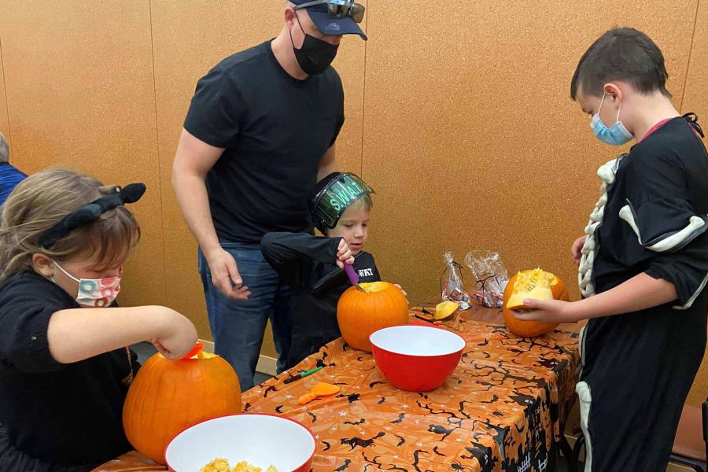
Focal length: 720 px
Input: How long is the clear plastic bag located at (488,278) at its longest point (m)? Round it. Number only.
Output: 0.2
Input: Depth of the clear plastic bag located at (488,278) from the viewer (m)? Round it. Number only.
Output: 2.7
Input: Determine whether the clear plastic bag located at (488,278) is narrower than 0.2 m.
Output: Yes.
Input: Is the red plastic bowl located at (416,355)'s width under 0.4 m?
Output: Yes.
